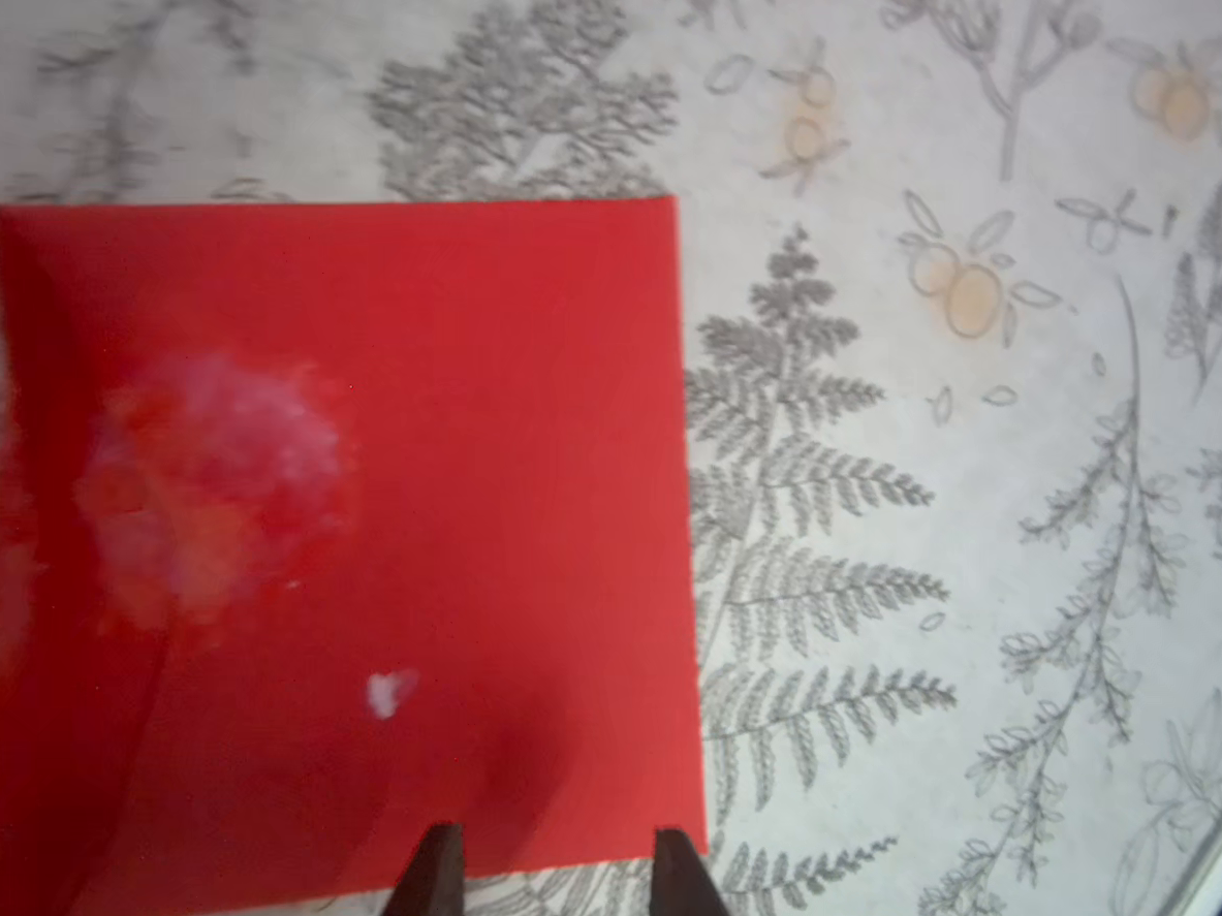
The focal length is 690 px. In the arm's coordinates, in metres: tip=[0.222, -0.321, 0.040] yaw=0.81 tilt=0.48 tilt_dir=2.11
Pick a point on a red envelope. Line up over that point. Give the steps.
Red envelope: at (326, 619)
Where the gripper would land: (555, 766)
Error right in the image ≈ -0.038 m
Error up in the image ≈ 0.026 m
Image right, in the arm's axes = (cos(yaw), sin(yaw)) = (cos(0.81), sin(0.81)) = (0.689, 0.724)
Image up, in the arm's axes = (-sin(yaw), cos(yaw)) = (-0.724, 0.689)
Move = error right × image right + error up × image up = -0.038 × (0.689, 0.724) + 0.026 × (-0.724, 0.689) = (-0.045, -0.010) m
New position = tip + move = (0.222, -0.321) + (-0.045, -0.010) = (0.177, -0.331) m
Length of the move = √((-0.045)² + (-0.010)²) = 0.046 m
Already lined up (within 0.02 m)? 0.046 ≥ 0.02, so no
